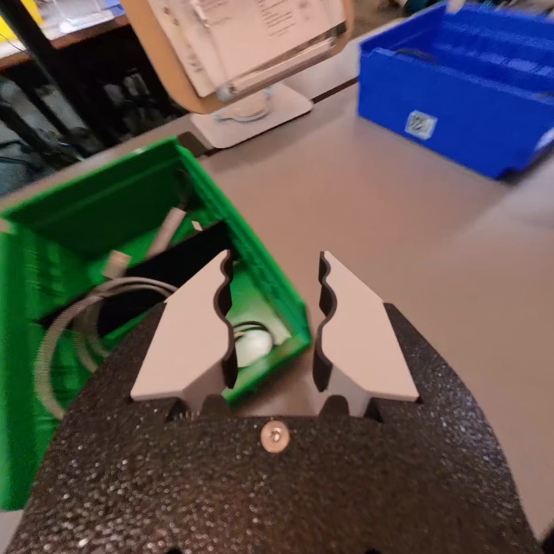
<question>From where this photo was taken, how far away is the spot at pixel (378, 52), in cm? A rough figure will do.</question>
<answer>34 centimetres</answer>
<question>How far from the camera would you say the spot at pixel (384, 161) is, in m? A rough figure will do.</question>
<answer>0.37 metres</answer>
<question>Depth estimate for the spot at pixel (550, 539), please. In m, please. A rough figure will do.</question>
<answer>0.17 metres</answer>
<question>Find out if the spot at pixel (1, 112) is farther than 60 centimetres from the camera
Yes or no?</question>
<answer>yes</answer>
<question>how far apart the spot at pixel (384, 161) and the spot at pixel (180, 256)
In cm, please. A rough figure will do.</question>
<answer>35 centimetres</answer>
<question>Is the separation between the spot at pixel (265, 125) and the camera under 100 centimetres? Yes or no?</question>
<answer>yes</answer>
